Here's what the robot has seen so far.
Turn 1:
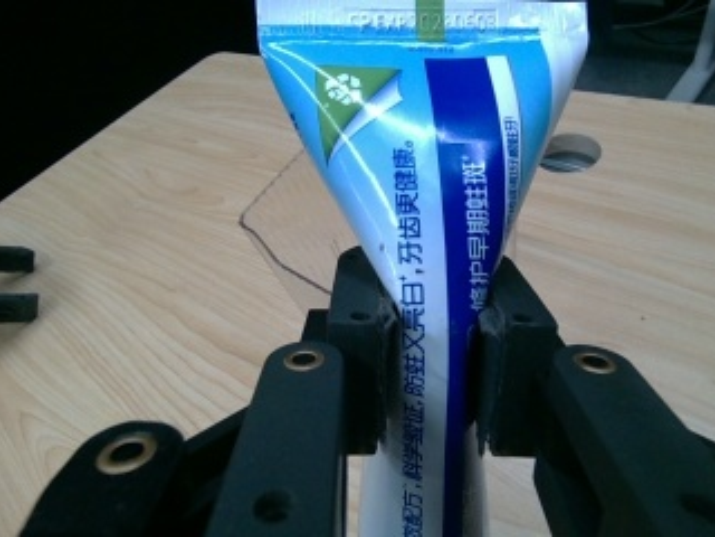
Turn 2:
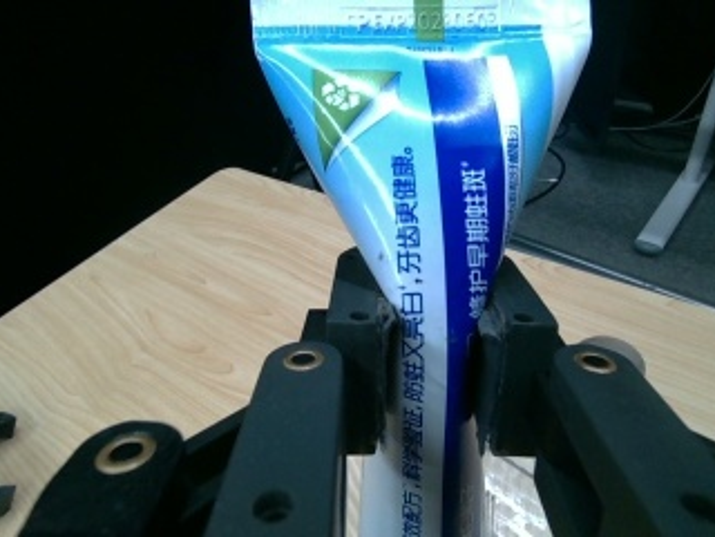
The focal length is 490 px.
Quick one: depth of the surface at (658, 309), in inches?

14.5 in

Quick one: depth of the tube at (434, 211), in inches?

3.1 in

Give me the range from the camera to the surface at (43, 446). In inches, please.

15.8 in

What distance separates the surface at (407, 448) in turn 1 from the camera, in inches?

3.5 in

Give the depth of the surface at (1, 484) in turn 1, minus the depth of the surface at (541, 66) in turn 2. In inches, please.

9.2 in

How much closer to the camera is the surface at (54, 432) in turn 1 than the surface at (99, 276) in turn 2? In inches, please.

9.2 in

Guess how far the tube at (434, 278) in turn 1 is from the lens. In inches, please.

3.2 in

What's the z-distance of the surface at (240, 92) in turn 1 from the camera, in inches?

23.5 in

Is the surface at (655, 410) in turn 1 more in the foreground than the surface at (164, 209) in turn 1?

yes

